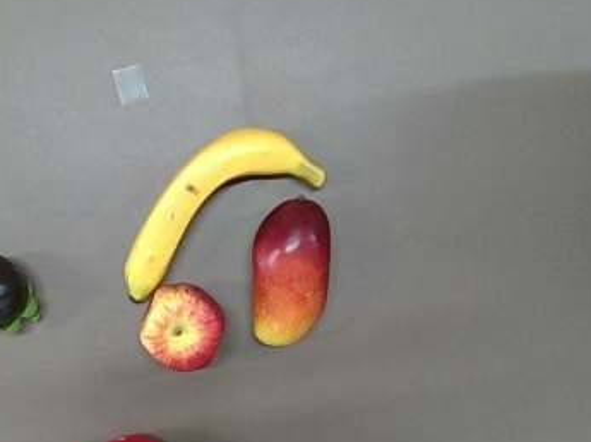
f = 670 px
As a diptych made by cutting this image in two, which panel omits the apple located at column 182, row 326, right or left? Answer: right
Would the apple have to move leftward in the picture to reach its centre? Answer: no
